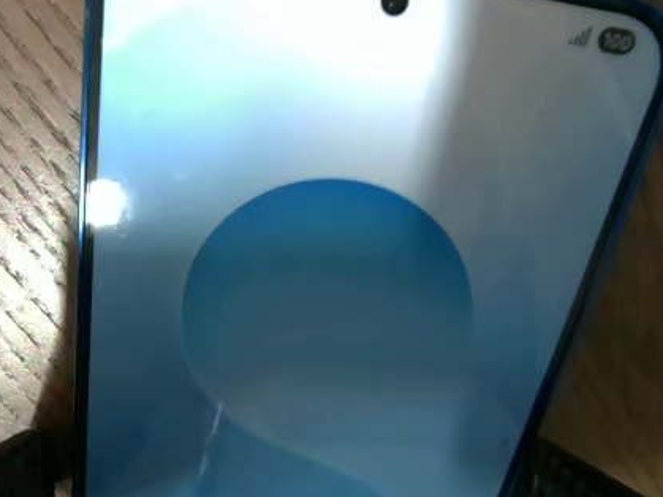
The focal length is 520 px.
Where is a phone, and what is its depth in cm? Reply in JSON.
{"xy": [364, 152], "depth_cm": 7.6}
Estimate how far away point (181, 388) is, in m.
0.090
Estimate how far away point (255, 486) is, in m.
0.097
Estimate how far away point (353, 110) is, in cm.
7.4
